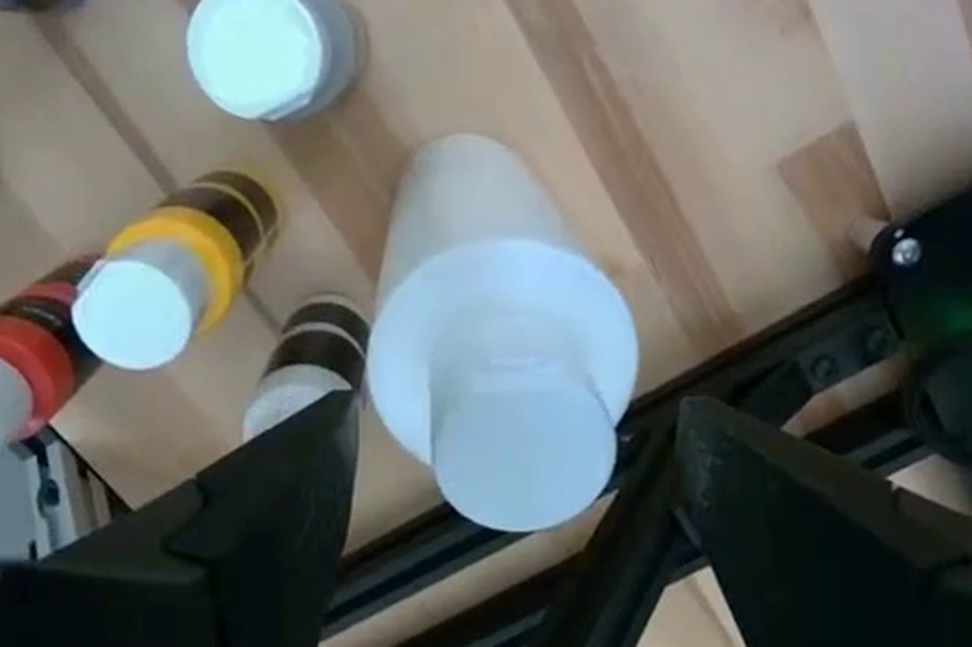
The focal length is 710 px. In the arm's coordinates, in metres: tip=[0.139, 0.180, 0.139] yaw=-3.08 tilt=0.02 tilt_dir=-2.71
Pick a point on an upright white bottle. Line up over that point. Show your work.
Upright white bottle: pixel (495, 351)
Where the gripper would land: (526, 422)
Gap right in the image ~ -0.004 m
Gap up in the image ~ 0.010 m
Image right, in the arm's axes = (cos(yaw), sin(yaw)) = (cos(-3.08), sin(-3.08)) = (-0.998, -0.062)
Image up, in the arm's axes = (-sin(yaw), cos(yaw)) = (0.062, -0.998)
Move = gap right * image right + gap up * image up = -0.004 * (-0.998, -0.062) + 0.010 * (0.062, -0.998) = (0.005, -0.010) m
Goal = tip + move = (0.139, 0.180) + (0.005, -0.010) = (0.144, 0.170) m
Distance to move = sqrt(0.005**2 + (-0.010)**2) = 0.011 m
Already lined up (within 0.02 m)? 0.011 < 0.02, so yes
